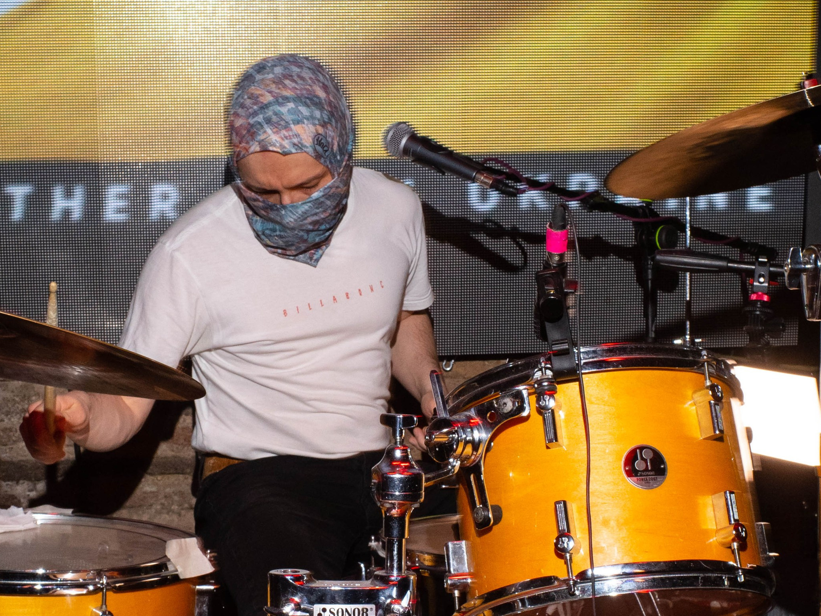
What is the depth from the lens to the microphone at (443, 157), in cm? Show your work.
Edge pixels: (388, 127), (498, 187)
Physical span across the view ≈ 17.1 cm
Span in the image = √((498 − 388)² + (187 − 127)²) = 125 px
Focal length ≈ 1270 px
Distance from the camera = focal length × physical span / span in the image = 1270 × 17.1 / 125 = 173.7 cm
